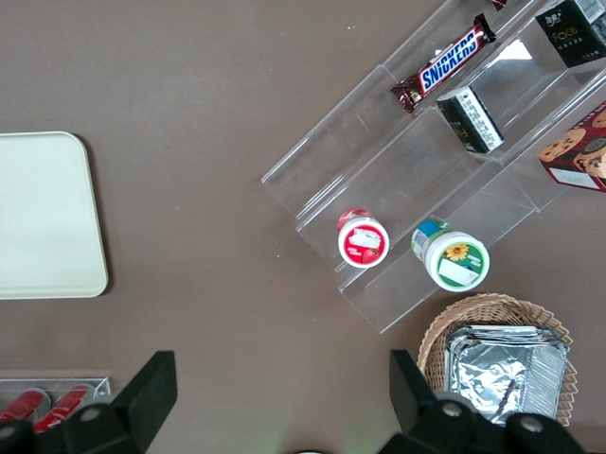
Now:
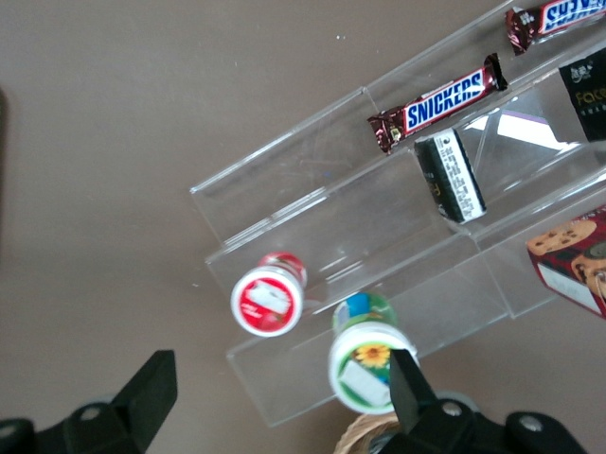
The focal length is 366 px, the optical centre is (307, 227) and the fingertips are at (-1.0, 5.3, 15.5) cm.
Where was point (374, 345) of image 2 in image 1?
[456, 245]
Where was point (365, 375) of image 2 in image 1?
[454, 266]
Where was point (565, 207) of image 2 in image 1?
[558, 122]
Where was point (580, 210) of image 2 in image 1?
[572, 122]
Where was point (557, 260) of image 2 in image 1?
[563, 161]
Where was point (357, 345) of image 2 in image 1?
[445, 248]
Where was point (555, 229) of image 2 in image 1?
[557, 140]
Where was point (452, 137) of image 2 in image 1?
[469, 92]
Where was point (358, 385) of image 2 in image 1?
[451, 274]
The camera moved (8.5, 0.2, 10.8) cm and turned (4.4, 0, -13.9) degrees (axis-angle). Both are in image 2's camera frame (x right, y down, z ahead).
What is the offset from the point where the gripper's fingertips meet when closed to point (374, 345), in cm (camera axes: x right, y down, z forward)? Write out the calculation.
Same point in image 1: (456, 245)
Lens distortion: small
Without the rotation = (456, 245) rotated by (-4.4, 0, 13.9) degrees = (445, 309)
Disparity in x = 445 - 374 = 71 px
Pixels from centre = 445 - 307 = 138 px
Depth = (focal length * move right - pixels from centre * move ahead) / disparity = (366 * 8.5 - 138 * 10.8) / 71 = (3111 - 1490.4) / 71 = 1620.6 / 71 = 22.8 cm
Right of the camera = (x - centre x) * depth / focal length = (374 - 307) * 22.8 / 366 = 4.2 cm
Down from the camera = (y - centre y) * depth / focal length = (345 - 227) * 22.8 / 366 = 7.4 cm
Offset = (right, down, depth) - fingertips = (4.2, 7.4, 22.8) - (-1.0, 5.3, 15.5) = (5.2, 2.1, 7.3) cm
Would the fingertips close on that exact spot? no
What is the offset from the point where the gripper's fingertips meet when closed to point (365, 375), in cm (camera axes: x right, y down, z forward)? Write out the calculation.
Same point in image 1: (454, 266)
Lens distortion: small
Without the rotation = (454, 266) rotated by (-4.4, 0, 13.9) degrees = (439, 329)
Disparity in x = 439 - 365 = 74 px
Pixels from centre = 439 - 307 = 132 px
Depth = (focal length * move right - pixels from centre * move ahead) / disparity = (366 * 8.5 - 132 * 10.8) / 74 = (3111 - 1425.6) / 74 = 1685.4 / 74 = 22.8 cm
Right of the camera = (x - centre x) * depth / focal length = (365 - 307) * 22.8 / 366 = 3.6 cm
Down from the camera = (y - centre y) * depth / focal length = (375 - 227) * 22.8 / 366 = 9.2 cm
Offset = (right, down, depth) - fingertips = (3.6, 9.2, 22.8) - (-1.0, 5.3, 15.5) = (4.6, 3.9, 7.3) cm
Would the fingertips close on that exact spot? no
